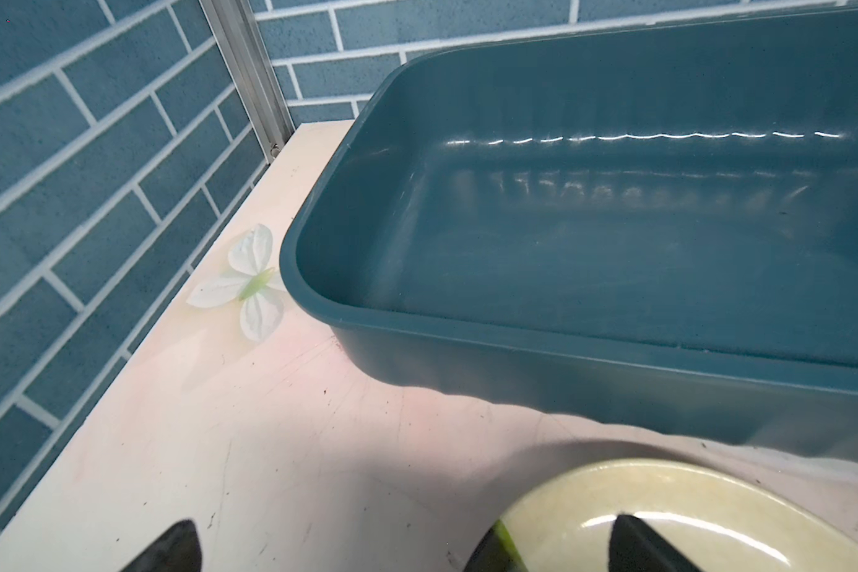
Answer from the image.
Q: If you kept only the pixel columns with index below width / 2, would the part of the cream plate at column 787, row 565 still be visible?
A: no
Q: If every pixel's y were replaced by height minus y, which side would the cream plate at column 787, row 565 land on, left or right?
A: right
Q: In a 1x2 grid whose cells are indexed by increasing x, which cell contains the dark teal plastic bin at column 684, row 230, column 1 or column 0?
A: column 1
